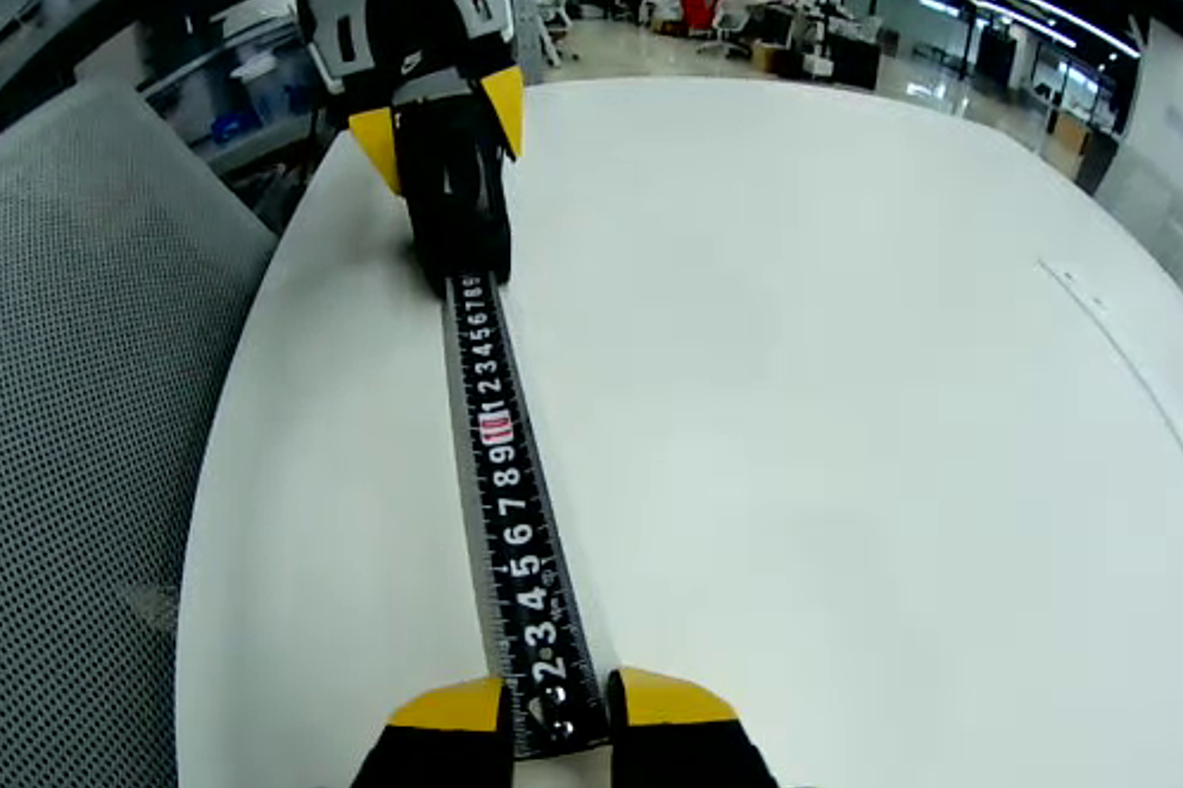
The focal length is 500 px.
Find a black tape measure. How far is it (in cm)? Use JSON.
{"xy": [535, 634], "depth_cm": 12.1}
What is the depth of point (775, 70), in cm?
321.9
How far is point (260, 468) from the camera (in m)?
0.177
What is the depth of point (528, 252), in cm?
25.0
